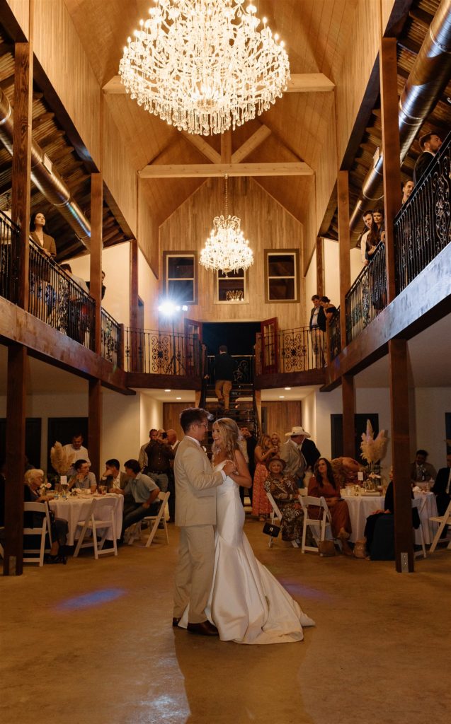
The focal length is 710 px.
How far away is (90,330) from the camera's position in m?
12.2

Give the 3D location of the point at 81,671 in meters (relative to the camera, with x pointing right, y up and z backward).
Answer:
(-0.84, -1.80, -4.13)

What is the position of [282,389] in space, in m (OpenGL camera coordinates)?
(1.34, -0.64, -16.73)

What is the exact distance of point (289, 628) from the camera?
4797mm

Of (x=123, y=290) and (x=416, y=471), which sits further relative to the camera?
(x=123, y=290)

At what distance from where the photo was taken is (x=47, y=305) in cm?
984

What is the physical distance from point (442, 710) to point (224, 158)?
1450cm

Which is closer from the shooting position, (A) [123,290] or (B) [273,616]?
(B) [273,616]

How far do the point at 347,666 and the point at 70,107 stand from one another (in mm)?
8825

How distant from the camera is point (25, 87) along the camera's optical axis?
7.91 metres

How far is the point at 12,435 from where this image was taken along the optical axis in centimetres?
760

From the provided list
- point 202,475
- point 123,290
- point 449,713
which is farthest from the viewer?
point 123,290

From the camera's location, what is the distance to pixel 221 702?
358 cm

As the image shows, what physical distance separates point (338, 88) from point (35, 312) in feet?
22.1

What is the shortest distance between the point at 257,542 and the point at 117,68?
8.56 metres

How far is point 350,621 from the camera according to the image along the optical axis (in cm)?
527

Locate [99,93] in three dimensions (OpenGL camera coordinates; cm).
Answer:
(-222, 473, -1248)

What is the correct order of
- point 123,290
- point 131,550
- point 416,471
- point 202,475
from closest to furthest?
point 202,475, point 131,550, point 416,471, point 123,290

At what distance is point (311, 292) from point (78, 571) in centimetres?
1181

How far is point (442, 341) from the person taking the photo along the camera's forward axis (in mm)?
7859

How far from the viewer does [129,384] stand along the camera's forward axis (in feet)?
49.5

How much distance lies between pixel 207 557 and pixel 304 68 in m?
10.6
